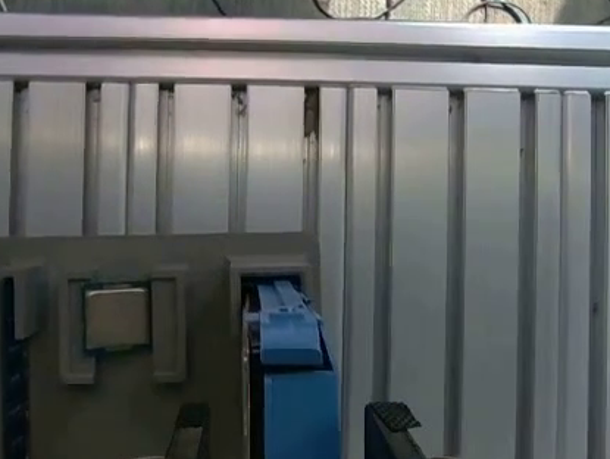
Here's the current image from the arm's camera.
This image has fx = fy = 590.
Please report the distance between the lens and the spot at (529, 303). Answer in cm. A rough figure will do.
34 centimeters, roughly.
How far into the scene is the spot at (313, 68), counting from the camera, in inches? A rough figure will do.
It's about 13 inches away.
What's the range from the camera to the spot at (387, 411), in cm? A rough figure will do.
15 centimeters from the camera.
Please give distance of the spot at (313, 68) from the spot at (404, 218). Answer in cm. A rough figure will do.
Just about 10 centimeters.
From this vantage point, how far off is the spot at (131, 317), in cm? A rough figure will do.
I'd estimate 30 centimeters.
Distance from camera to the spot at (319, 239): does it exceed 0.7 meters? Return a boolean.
false
